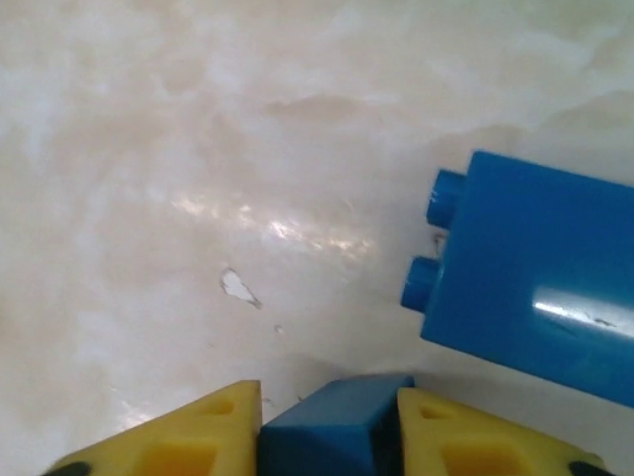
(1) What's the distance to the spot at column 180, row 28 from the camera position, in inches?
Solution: I'd estimate 4.9 in.
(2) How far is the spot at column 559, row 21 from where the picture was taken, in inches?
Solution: Maybe 4.1 in.
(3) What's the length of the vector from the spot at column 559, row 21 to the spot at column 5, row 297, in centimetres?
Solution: Looks like 15.6 cm.
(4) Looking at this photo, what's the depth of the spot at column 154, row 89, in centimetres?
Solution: Around 12.5 cm.
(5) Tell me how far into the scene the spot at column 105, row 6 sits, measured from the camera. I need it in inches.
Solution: Estimated at 5.1 in.
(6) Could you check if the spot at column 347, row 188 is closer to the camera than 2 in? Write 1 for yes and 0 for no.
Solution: 0
